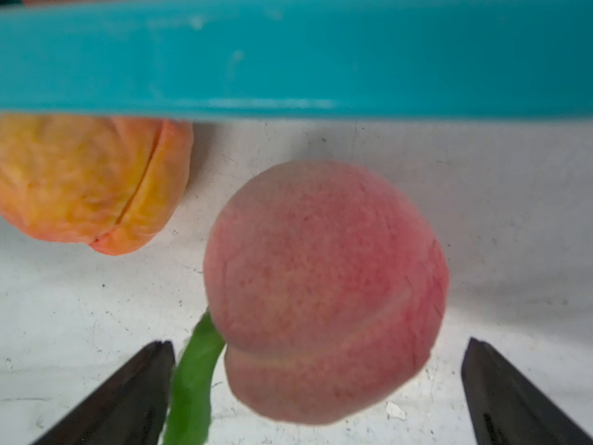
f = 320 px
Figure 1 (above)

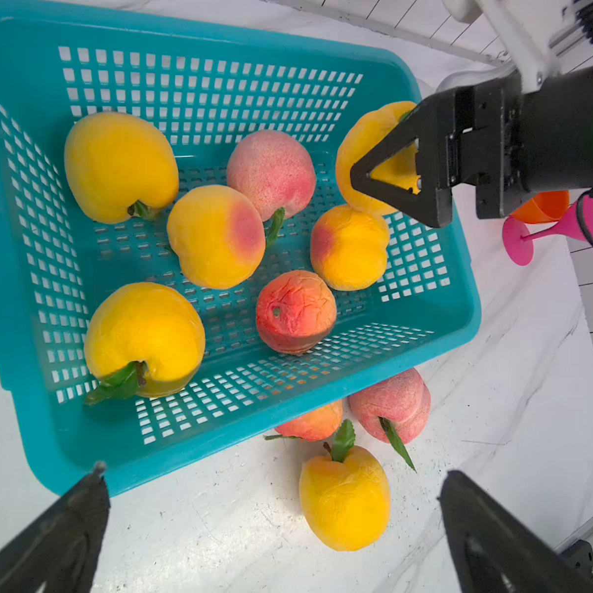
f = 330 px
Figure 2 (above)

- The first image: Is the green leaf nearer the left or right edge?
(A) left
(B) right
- A
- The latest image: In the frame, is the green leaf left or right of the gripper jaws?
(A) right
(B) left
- A
